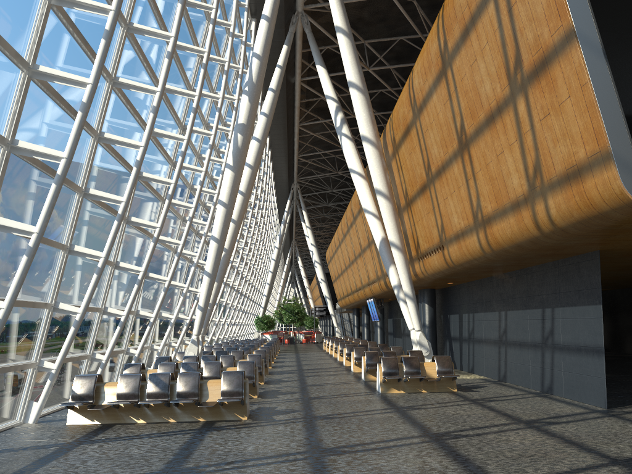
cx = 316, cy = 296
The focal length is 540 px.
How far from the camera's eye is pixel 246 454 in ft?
23.8

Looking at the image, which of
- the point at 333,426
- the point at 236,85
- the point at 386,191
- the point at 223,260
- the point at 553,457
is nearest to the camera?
the point at 553,457

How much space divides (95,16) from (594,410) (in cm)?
1140

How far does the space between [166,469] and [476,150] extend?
8.09m

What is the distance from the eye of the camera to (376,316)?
29.1 m

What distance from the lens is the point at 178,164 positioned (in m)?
13.1

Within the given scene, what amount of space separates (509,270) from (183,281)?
481 inches

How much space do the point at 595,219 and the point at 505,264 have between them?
5.13m

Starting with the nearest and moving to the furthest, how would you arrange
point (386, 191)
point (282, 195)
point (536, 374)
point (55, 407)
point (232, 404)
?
point (232, 404) < point (55, 407) < point (536, 374) < point (386, 191) < point (282, 195)

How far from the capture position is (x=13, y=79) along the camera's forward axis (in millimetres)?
7479

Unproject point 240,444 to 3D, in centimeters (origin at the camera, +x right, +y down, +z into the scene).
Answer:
(-110, 215, 791)

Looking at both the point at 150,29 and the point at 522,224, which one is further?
the point at 150,29

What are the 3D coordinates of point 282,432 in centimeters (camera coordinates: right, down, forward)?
(-54, 218, 872)

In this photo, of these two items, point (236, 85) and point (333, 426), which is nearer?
point (333, 426)

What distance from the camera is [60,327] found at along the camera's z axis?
35.9ft

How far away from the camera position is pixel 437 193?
13.6m

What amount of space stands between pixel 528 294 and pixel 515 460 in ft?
25.5

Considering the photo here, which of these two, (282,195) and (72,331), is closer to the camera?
(72,331)

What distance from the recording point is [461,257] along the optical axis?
13.3 meters

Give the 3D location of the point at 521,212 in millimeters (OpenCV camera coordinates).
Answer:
(3584, -1464, 9474)

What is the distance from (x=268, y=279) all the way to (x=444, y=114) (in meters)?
38.8

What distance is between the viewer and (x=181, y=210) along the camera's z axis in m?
18.3

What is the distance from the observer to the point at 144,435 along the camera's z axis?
28.5 ft
